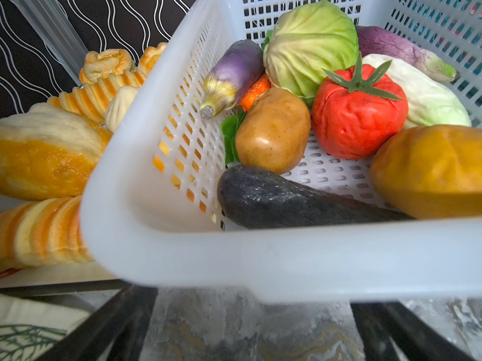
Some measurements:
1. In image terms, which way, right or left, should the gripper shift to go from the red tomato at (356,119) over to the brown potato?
Left.
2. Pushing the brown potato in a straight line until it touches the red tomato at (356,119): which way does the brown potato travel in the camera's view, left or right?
Right.
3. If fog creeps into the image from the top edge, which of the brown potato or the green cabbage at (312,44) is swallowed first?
The green cabbage.
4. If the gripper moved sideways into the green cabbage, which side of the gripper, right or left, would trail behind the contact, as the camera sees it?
Left.
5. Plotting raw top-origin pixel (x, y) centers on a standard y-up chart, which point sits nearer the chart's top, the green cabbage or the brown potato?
The brown potato.
